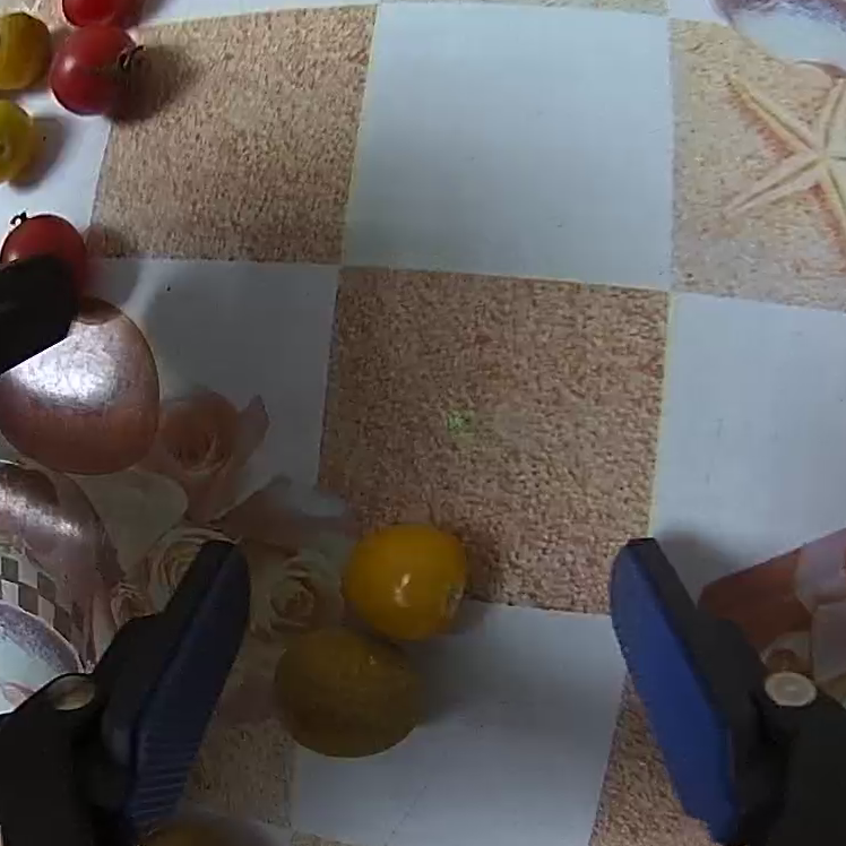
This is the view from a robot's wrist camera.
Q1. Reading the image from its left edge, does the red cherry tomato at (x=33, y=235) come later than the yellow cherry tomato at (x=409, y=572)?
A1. No.

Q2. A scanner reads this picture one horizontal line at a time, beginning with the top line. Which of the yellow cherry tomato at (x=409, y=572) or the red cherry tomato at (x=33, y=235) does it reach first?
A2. The red cherry tomato.

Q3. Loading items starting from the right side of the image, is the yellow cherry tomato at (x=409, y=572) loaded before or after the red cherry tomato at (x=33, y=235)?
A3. Before.

